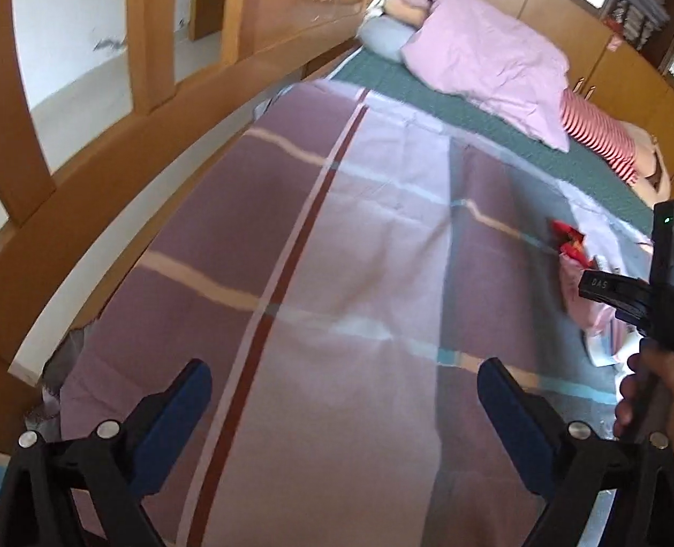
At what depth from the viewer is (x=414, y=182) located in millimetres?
390

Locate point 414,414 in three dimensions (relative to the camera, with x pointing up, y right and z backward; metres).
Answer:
(-0.106, 0.058, -0.226)

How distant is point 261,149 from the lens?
34.7 cm

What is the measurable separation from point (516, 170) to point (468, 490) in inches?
20.08

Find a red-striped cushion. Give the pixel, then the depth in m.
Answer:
[598,135], 0.744 m

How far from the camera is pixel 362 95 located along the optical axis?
0.510m

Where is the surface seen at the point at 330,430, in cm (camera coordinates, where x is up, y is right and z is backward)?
(-10.7, -0.5, -20.7)

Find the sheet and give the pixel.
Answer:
(357, 257)

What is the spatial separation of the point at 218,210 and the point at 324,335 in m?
0.149

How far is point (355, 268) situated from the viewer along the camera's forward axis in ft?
0.956

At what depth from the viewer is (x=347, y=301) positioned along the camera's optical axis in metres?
0.269

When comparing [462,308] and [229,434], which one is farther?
[462,308]

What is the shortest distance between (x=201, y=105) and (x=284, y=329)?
0.778 ft

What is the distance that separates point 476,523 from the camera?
181mm

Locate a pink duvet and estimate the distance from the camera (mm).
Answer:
[491, 54], 610 mm

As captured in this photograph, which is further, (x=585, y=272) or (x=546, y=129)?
(x=546, y=129)

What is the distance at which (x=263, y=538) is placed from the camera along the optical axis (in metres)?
0.154

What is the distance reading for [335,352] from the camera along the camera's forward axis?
0.242m

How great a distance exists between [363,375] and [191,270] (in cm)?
15.6

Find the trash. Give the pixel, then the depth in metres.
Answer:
(576, 268), 0.339 metres

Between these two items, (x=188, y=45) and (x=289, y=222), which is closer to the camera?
(x=289, y=222)
